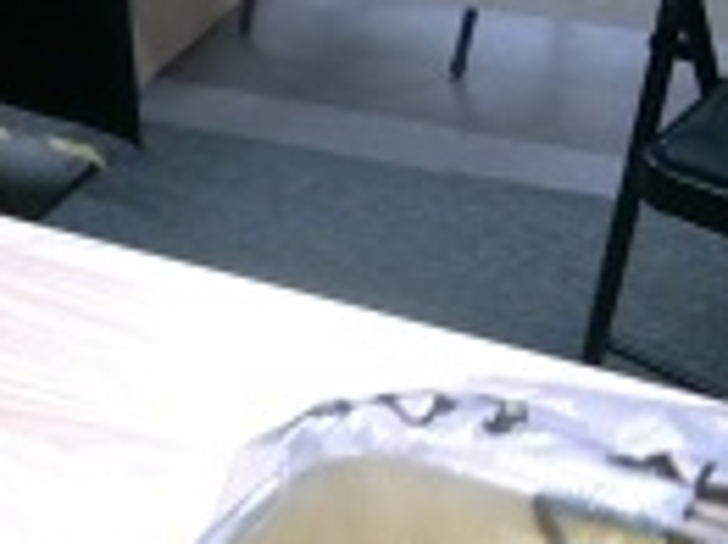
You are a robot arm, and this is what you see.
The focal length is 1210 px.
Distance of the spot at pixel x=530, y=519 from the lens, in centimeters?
22.9
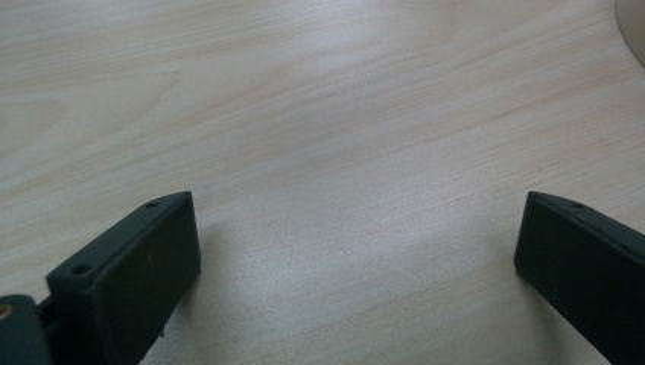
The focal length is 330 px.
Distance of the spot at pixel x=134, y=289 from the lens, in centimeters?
6.3
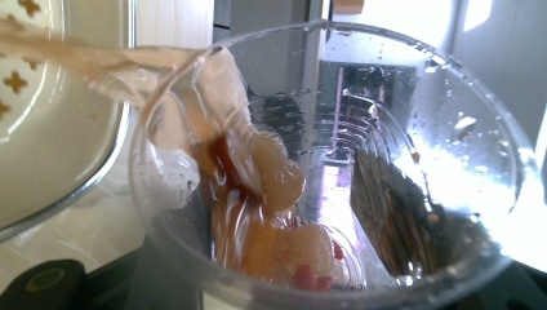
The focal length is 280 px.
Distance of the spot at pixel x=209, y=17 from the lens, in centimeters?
46.1
